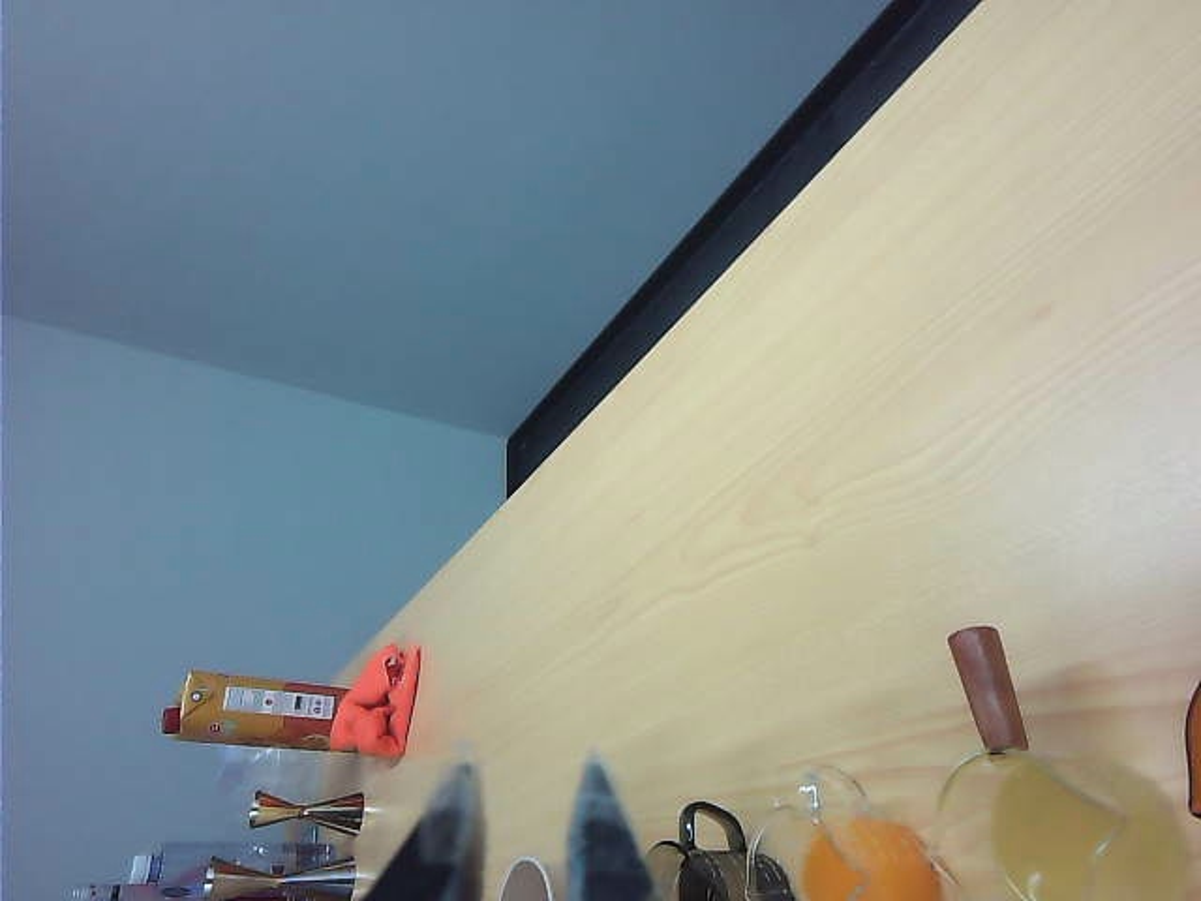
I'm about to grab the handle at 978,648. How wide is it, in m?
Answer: 0.017 m
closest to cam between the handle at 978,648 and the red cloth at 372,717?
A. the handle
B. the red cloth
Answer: A
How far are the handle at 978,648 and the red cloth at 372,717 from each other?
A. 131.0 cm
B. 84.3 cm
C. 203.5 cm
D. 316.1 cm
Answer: B
